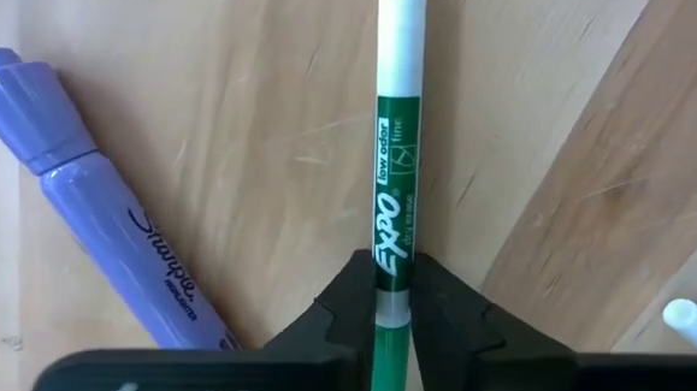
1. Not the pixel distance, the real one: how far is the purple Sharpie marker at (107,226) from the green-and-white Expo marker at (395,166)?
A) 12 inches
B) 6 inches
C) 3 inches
C)
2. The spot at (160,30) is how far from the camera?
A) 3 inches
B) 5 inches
A)
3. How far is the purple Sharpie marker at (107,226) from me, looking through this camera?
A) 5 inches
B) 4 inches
B)
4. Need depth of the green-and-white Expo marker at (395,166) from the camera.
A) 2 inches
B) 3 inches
B)
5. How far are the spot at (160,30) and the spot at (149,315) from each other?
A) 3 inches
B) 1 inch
A)
